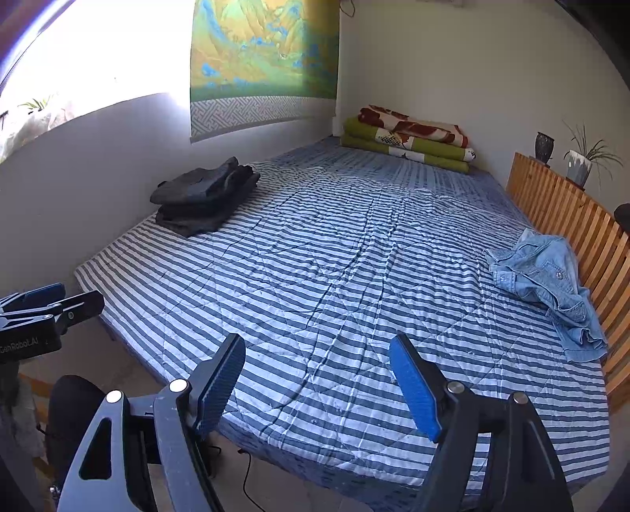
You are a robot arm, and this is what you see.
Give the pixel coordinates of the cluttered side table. There isn't a cluttered side table in this view.
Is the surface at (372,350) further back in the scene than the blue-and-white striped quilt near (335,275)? no
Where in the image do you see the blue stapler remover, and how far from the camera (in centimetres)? I don't see a blue stapler remover.
